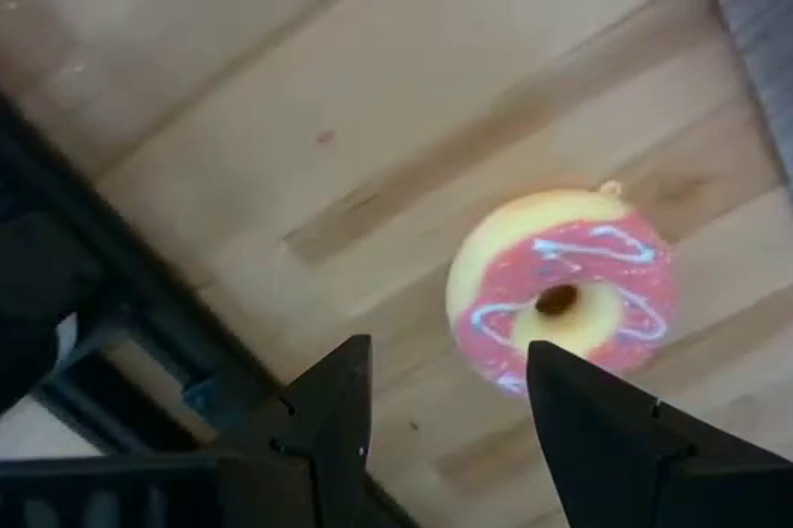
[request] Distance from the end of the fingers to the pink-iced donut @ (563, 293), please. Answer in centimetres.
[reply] Around 9.7 centimetres
